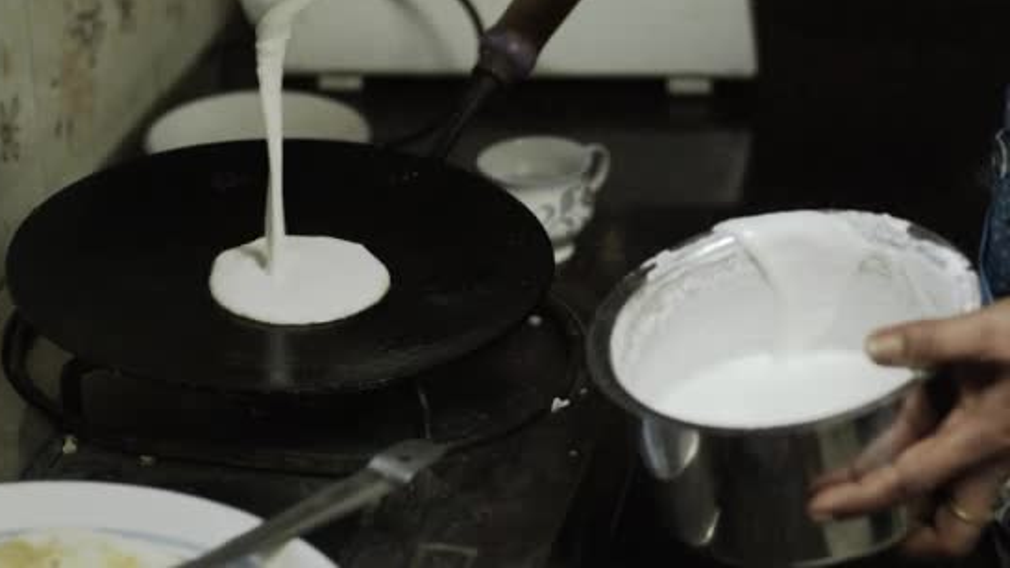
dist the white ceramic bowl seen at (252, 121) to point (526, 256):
1 ft
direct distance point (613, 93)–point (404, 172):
1 ft
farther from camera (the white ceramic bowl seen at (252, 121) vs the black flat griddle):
The white ceramic bowl
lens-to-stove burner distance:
4 ft
